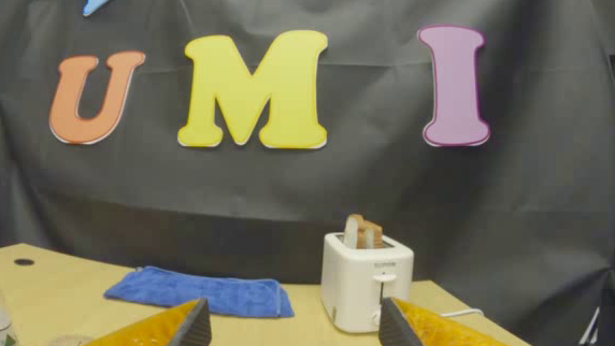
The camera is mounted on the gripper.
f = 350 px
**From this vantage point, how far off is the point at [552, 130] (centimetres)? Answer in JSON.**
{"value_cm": 63.5}

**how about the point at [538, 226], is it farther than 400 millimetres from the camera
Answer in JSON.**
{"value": true}

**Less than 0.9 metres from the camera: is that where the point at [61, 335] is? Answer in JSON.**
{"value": true}

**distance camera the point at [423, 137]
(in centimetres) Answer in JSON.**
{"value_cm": 69.2}

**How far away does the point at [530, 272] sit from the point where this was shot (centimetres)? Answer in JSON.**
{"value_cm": 65.4}

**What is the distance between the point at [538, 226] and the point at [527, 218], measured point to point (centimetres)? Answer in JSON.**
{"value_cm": 3.7}

